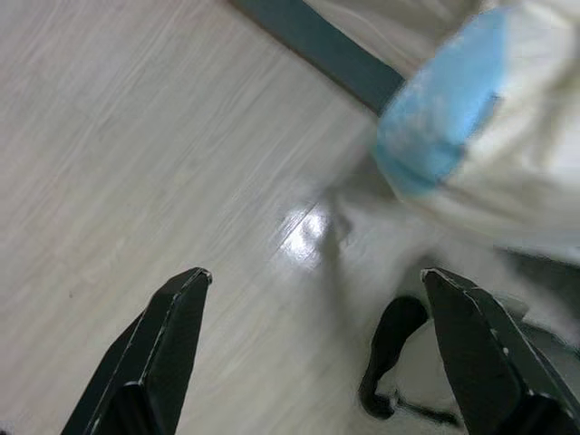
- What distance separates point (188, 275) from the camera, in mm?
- About 100 mm
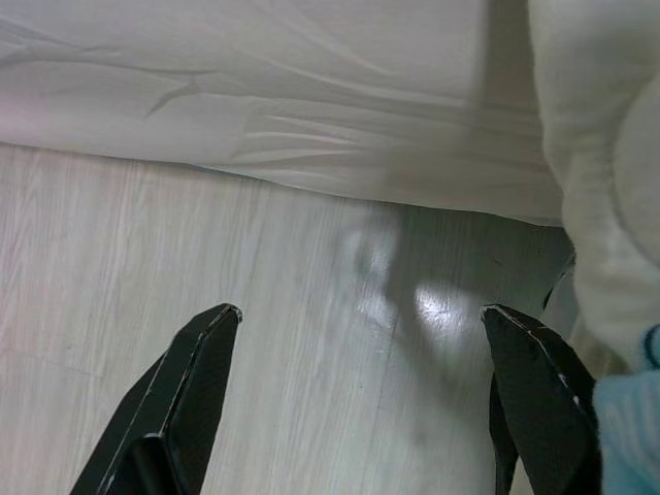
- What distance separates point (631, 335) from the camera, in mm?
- About 84 mm
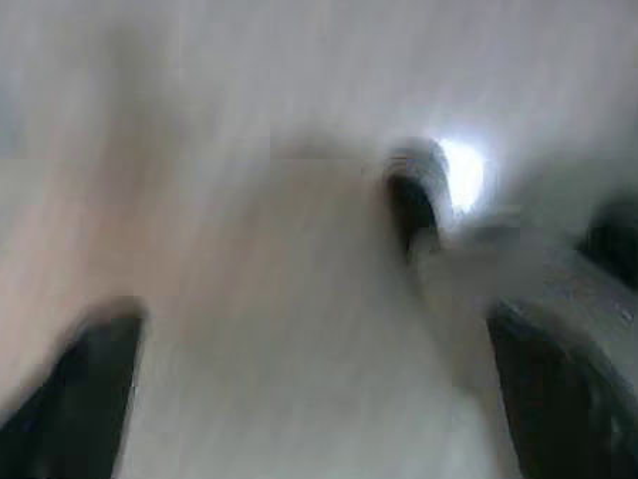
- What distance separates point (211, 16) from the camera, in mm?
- About 583 mm
